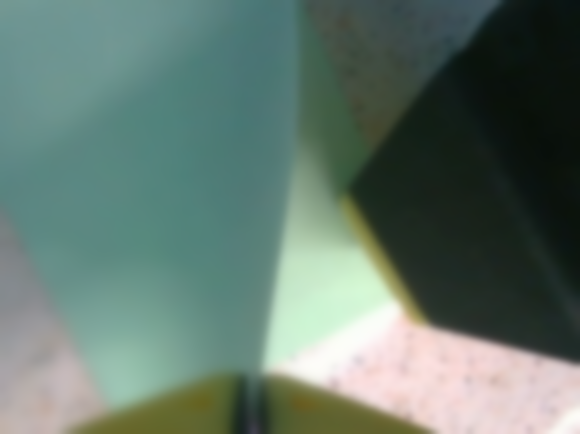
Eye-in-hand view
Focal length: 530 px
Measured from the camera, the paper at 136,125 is 0.137 meters away.
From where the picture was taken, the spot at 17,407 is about 0.138 meters away.
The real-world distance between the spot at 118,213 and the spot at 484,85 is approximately 0.095 meters.
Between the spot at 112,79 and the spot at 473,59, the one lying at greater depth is the spot at 112,79.
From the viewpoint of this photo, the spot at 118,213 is 0.139 meters away.
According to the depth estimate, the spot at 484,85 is 0.086 meters from the camera.
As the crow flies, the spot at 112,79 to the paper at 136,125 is 0.013 meters.
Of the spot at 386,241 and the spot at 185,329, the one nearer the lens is the spot at 386,241.
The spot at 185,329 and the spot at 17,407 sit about 0.050 meters from each other.
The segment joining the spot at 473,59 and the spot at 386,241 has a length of 0.045 meters.
